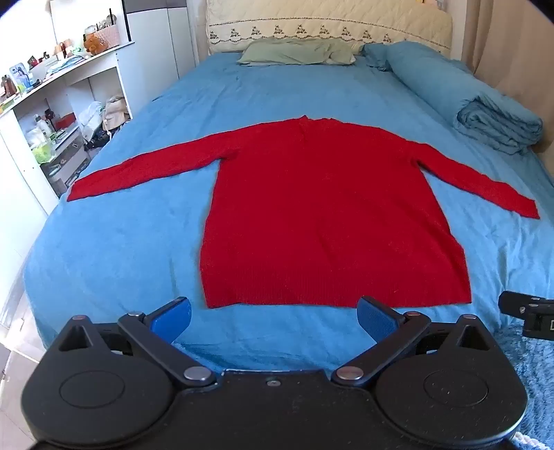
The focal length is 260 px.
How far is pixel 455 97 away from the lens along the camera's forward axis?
0.609m

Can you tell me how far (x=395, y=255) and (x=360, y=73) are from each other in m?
1.173

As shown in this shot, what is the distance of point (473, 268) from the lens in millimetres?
339

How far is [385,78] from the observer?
1037 mm

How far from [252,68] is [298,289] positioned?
131.0 cm

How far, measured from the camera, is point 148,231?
429mm

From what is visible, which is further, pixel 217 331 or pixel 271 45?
pixel 271 45

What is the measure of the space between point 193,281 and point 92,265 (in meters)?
0.214

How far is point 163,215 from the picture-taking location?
1.488ft

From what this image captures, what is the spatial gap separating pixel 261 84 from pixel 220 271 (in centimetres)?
93.0

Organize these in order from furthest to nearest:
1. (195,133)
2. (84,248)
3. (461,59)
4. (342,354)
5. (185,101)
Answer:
(461,59)
(185,101)
(195,133)
(84,248)
(342,354)

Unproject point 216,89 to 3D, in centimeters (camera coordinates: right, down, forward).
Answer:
(-25.4, -63.5, 92.7)

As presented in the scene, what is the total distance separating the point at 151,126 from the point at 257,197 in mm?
559

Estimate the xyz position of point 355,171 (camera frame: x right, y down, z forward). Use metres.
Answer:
(0.159, -0.140, 0.492)

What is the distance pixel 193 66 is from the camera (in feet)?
5.317

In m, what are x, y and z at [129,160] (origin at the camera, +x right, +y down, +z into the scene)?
(-0.398, -0.215, 0.586)

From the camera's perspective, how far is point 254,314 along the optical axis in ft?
1.059

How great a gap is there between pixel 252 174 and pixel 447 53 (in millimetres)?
1889

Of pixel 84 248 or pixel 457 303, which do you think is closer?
pixel 457 303

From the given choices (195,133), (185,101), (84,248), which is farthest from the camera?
(185,101)

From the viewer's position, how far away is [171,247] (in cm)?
40.4

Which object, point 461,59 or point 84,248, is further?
point 461,59

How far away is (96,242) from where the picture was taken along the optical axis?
0.413m
